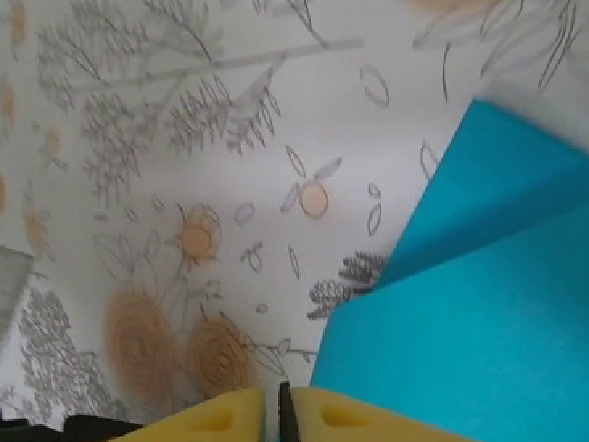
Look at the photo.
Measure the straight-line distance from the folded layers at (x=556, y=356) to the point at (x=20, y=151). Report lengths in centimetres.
roughly 22.6 centimetres
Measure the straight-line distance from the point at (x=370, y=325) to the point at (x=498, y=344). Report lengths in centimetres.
roughly 3.0 centimetres
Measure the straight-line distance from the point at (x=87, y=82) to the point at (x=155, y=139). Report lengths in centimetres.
roughly 4.4 centimetres
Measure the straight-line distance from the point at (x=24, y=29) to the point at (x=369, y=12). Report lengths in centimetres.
roughly 16.9 centimetres
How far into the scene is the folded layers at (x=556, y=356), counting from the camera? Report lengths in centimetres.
roughly 12.1 centimetres
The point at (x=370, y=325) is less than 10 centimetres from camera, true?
no
